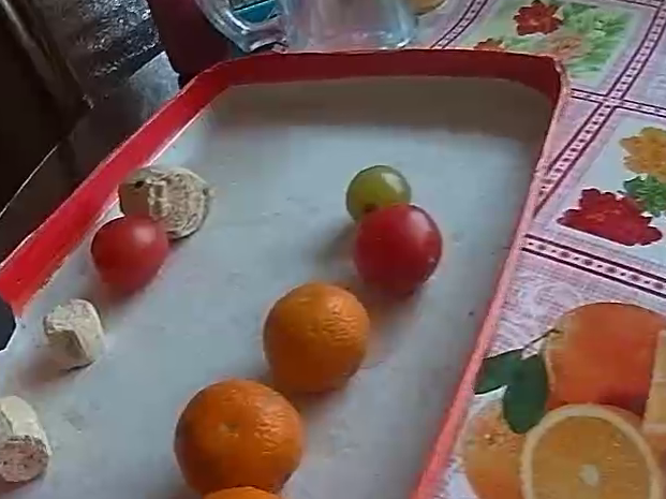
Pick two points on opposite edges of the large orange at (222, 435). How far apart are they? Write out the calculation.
Actual size: about 3.5 cm
Edges: (175, 438), (303, 432)
Apparent size = sqrt((303 - 175)^2 + (438 - 432)^2) = 128 px
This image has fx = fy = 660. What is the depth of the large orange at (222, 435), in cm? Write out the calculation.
Depth = focal length * actual size / apparent size = 660 * 3.5 / 128 = 18.0 cm
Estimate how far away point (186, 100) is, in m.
0.348
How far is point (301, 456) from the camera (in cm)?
20.0
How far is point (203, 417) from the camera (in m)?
0.178
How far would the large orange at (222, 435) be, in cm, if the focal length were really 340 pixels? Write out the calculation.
Depth = focal length * actual size / apparent size = 340 * 3.5 / 128 = 9.3 cm
